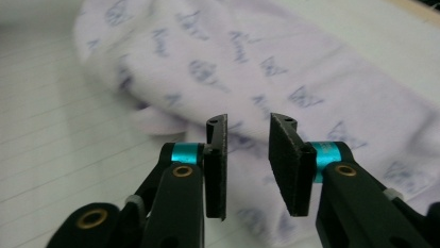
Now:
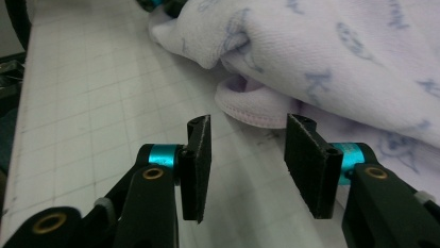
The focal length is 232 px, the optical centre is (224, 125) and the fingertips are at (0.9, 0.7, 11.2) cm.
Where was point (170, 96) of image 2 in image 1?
[101, 116]
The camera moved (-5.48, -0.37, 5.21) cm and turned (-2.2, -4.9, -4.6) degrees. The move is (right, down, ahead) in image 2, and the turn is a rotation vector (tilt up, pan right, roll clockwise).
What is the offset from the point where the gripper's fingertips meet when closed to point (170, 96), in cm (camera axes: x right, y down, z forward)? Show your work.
Match in image 1: (101, 116)
Lens distortion: small
With the camera's turn undone = (101, 116) rotated by (2.2, 4.9, 4.6) degrees = (126, 99)
Shift in x = 126 − 170 = -44 px
Pixels from centre = 126 − 224 = -98 px
Depth = (focal length × move right − pixels from centre × move ahead) / shift = (232 × (-5.48) − (-98) × 5.21) / (-44) = (-1271.36 − (-510.58)) / (-44) = -760.78 / (-44) = 17.3 cm
Right of the camera = (x − centre x) × depth / focal length = (170 − 224) × 17.3 / 232 = -4.0 cm
Down from the camera = (y − centre y) × depth / focal length = (96 − 125) × 17.3 / 232 = -2.2 cm
Offset = (right, down, depth) − fingertips = (-4.0, -2.2, 17.3) − (0.9, 0.7, 11.2) = (-4.9, -2.9, 6.1) cm
Between the fingers? no
